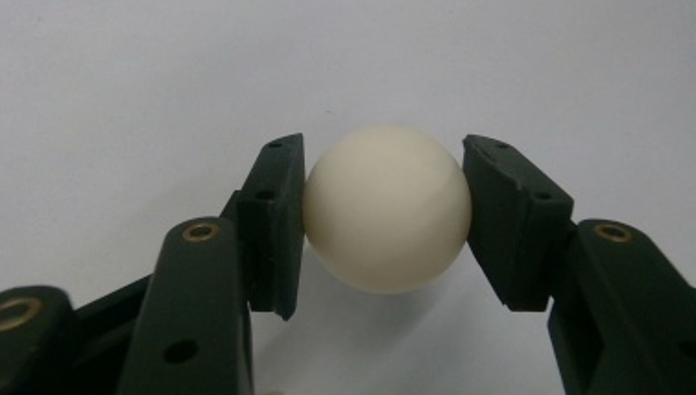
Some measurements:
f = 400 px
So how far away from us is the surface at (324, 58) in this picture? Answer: 6.2 inches
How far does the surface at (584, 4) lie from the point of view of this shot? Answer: 7.2 inches
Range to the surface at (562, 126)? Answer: 6.1 inches
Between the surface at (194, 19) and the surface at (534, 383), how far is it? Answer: 7.0 inches
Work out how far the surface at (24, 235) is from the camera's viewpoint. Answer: 4.8 inches
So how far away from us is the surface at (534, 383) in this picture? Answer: 4.6 inches
